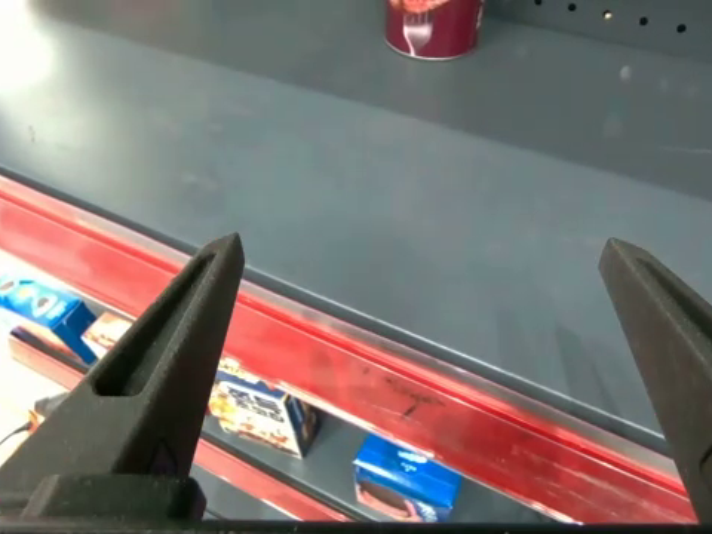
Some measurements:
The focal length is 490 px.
How far back from the lens is the shelf at [513, 193]? Reply in plain English.
Its depth is about 245mm.
Measure how much further back the spot at [165, 25] is relative to the spot at [162, 263]. Reply in plain English.
The spot at [165, 25] is farther by 131mm.
Depth estimate for the spot at [116, 236], please. Reply in plain English.
Estimated at 234mm.
